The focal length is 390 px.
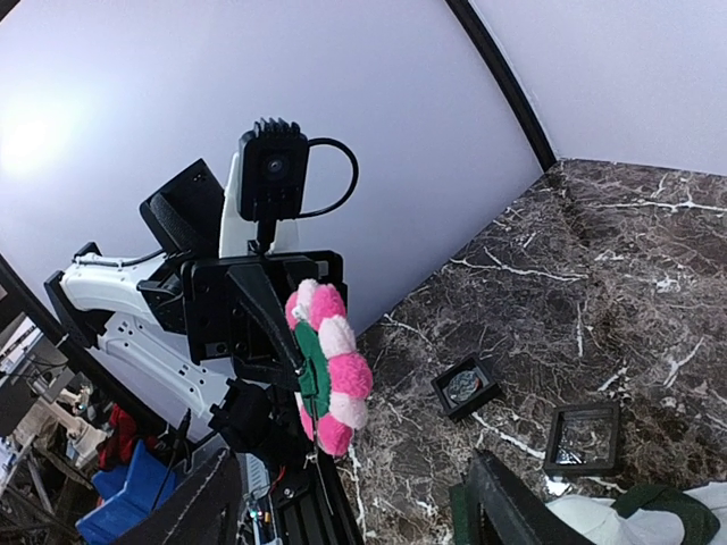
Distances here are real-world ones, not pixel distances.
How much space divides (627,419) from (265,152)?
37.9 cm

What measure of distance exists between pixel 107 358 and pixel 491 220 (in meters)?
0.828

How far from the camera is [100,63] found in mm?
505

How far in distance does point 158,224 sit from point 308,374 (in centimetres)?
19.9

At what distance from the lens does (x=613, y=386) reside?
1.067 feet

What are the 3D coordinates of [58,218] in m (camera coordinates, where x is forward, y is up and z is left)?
(0.553, 0.098, 0.527)

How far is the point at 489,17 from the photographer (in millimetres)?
634

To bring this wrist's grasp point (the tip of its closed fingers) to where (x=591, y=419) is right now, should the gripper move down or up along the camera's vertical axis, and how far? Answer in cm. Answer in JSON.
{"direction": "down", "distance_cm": 9.3}

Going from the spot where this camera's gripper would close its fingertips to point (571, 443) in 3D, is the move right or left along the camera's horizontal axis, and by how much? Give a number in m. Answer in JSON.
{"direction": "right", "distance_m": 0.212}

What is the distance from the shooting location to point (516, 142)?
0.765m

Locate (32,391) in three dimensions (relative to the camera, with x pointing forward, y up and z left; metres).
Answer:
(0.682, -0.282, 0.769)

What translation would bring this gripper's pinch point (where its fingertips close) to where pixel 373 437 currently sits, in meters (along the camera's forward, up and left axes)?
(0.397, -0.168, -0.026)

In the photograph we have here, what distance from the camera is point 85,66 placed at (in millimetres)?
497

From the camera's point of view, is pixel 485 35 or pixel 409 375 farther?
pixel 485 35

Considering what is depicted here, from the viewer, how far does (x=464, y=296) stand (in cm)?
60.8

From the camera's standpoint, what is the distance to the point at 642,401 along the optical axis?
29.0 centimetres

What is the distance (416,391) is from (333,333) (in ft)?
1.359

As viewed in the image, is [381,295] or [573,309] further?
[381,295]

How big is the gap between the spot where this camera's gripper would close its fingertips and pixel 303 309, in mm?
74

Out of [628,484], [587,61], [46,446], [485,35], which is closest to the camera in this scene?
[628,484]

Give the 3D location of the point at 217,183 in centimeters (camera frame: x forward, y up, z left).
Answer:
(27.5, 6.8, 10.2)

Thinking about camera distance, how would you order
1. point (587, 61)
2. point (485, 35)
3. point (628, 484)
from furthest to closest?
point (485, 35) > point (587, 61) > point (628, 484)

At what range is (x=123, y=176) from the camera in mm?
573

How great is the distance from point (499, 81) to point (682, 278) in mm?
561

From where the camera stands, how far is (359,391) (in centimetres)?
12.8

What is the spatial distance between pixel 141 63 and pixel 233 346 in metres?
0.587
